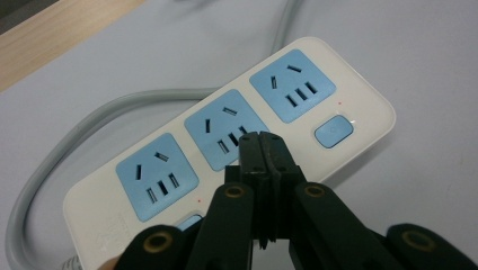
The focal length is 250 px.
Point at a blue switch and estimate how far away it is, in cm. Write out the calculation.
Position in the image: (336, 129)
Edges: (319, 142), (348, 120)
Span in pixels = sqrt((348 - 319)^2 + (142 - 120)^2) = 36 px
True span ≈ 1.8 cm
Depth = focal length * true span / span in pixels = 250 * 1.8 / 36 = 12.5 cm
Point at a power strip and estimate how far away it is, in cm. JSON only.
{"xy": [301, 98], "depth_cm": 12.7}
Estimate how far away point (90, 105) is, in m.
0.179
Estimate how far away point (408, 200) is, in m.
0.133
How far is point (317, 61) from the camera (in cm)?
13.3
